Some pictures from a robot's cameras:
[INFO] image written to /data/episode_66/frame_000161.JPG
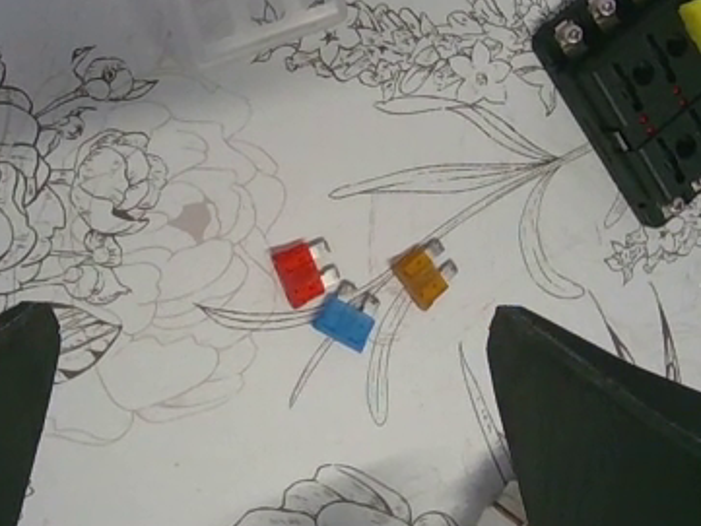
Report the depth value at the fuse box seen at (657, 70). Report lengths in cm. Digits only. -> 25.4
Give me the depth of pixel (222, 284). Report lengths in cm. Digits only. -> 24.3
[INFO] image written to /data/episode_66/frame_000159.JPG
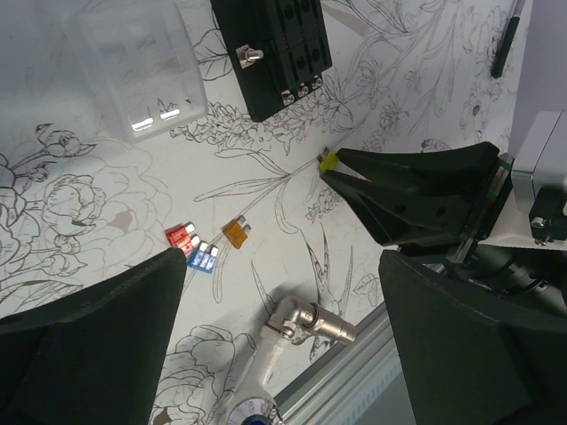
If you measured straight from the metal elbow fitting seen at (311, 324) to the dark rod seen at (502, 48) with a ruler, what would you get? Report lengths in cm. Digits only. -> 46.5
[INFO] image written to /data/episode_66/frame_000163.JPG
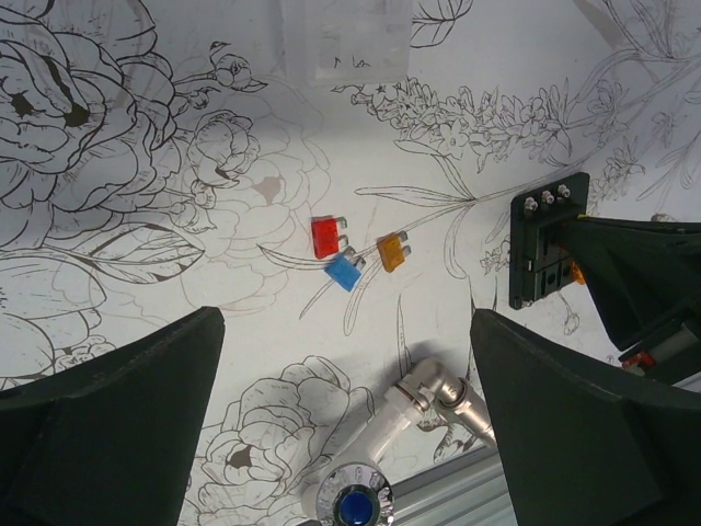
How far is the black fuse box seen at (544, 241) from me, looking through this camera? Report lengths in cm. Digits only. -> 27.1
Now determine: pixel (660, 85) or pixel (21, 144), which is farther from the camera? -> pixel (660, 85)
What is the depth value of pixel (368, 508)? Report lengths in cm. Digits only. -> 20.1
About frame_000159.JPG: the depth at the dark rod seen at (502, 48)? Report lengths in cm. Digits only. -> 47.9
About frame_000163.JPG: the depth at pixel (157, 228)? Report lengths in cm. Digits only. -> 18.0
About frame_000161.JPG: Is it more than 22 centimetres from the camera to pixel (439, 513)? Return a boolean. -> true
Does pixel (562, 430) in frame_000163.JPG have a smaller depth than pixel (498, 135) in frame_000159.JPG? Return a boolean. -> true
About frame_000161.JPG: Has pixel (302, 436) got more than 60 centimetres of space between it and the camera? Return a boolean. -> false
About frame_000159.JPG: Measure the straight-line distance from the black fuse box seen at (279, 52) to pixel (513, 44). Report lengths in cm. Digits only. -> 48.3
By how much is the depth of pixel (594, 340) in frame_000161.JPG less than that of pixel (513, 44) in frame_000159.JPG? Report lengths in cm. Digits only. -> 22.3
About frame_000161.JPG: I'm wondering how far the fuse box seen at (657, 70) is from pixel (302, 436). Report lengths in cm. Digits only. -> 16.9
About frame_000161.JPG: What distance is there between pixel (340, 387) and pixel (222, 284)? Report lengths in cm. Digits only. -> 5.6
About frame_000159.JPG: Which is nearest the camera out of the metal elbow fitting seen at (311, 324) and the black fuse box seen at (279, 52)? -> black fuse box
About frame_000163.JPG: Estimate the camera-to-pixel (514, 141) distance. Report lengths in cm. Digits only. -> 25.8
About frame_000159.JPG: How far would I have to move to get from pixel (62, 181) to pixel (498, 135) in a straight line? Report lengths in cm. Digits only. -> 62.8
